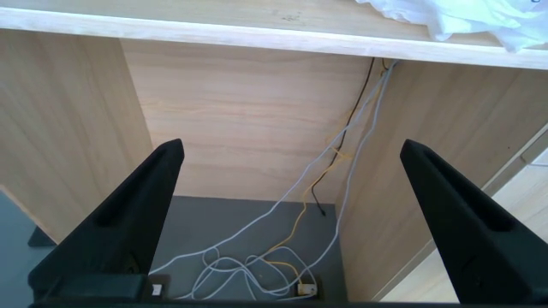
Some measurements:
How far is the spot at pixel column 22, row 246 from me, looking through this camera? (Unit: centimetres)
95.4 centimetres or so.
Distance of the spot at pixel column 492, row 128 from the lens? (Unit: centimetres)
That's 42.9 centimetres.
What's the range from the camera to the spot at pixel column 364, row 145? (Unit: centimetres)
I'd estimate 91.2 centimetres.
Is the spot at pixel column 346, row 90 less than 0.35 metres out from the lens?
No
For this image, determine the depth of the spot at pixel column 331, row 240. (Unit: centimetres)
111.6 centimetres.
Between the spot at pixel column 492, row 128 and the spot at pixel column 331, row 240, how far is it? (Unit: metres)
Roughly 0.784 metres in a straight line.
